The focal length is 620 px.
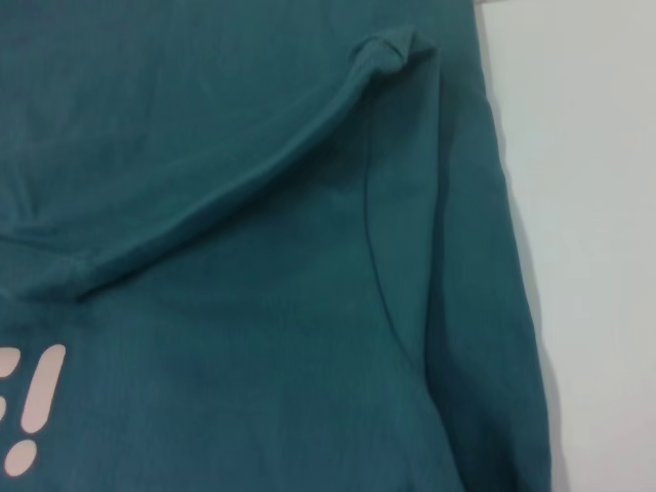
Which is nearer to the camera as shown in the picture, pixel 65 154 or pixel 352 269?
pixel 352 269

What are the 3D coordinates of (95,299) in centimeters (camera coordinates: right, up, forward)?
(-10.0, -2.2, 26.3)

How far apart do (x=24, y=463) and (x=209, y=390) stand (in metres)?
0.075

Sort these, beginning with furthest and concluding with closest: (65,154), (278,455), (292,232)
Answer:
(65,154), (292,232), (278,455)

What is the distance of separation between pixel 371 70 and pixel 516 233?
9.8 centimetres

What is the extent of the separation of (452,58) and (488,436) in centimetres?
16.7

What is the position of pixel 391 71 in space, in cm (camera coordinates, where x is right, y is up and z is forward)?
(2.5, 7.8, 27.5)

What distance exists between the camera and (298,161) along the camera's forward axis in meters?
0.265

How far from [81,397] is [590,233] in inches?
7.91

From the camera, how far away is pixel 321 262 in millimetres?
246

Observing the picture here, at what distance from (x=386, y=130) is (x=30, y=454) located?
19.1 cm

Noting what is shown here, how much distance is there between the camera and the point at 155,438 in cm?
22.5

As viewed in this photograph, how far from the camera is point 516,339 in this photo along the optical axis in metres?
0.212

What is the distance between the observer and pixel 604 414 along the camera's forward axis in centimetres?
19.9

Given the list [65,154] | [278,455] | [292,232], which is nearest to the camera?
[278,455]

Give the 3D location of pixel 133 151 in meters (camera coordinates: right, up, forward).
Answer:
(-0.096, 0.046, 0.299)

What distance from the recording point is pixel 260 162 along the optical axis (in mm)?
278

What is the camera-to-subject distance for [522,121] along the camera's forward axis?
0.846ft

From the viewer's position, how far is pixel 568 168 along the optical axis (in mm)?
243

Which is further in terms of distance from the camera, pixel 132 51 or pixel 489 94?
pixel 132 51

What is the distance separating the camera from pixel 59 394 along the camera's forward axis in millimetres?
243

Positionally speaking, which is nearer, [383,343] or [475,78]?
[383,343]
